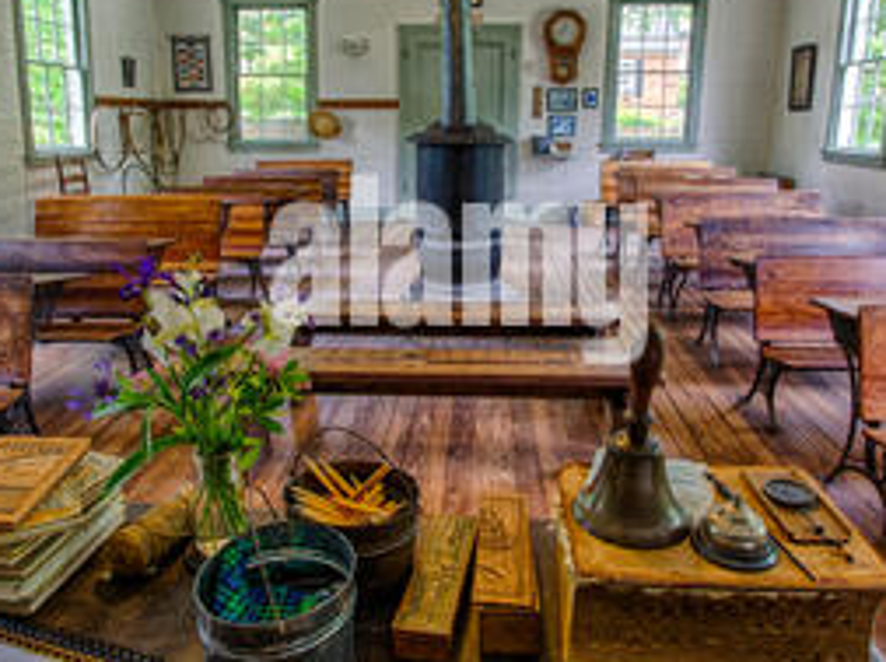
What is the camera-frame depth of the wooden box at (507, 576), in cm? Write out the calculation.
Edges: (498, 495), (510, 657)
True span across the line of sight: about 21.3 cm
Span in the image = sqrt((510 - 498)^2 + (657 - 495)^2) = 162 px
Focal length: about 760 px
Distance from the camera = focal length * true span / span in the image = 760 * 21.3 / 162 = 99.9 cm
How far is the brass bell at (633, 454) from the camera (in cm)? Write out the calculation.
Edges: (660, 332), (579, 525)
True span across the line of sight: about 26.8 cm
Span in the image = sqrt((660 - 579)^2 + (525 - 332)^2) = 209 px
Distance from the camera = focal length * true span / span in the image = 760 * 26.8 / 209 = 97.5 cm
